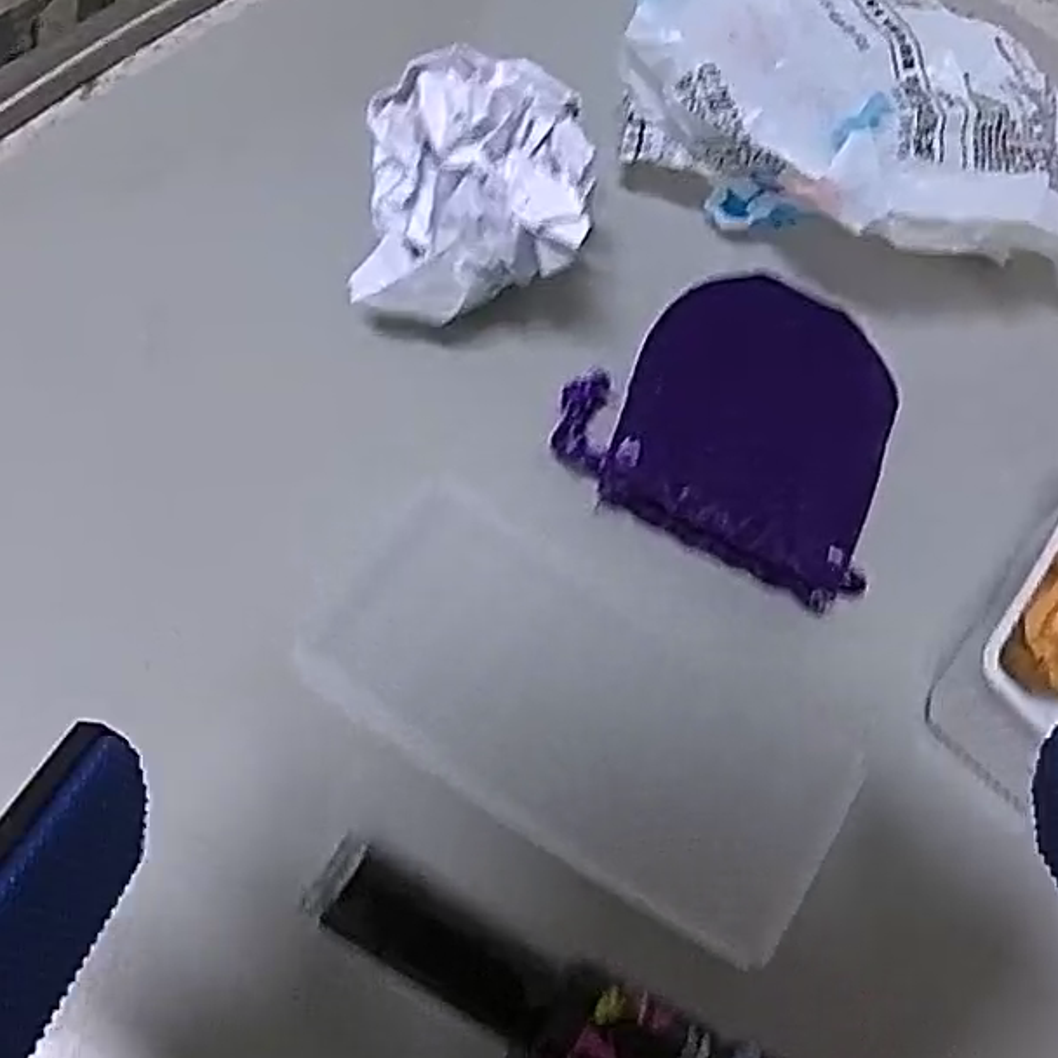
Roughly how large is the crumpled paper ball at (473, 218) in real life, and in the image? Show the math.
Physical size ≈ 5.8 cm
Edges: (464, 317), (490, 55)
Size in the image = sqrt((490 - 464)^2 + (317 - 55)^2) = 263 px
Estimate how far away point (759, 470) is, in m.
0.224
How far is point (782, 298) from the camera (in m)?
0.245
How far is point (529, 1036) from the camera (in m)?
0.155
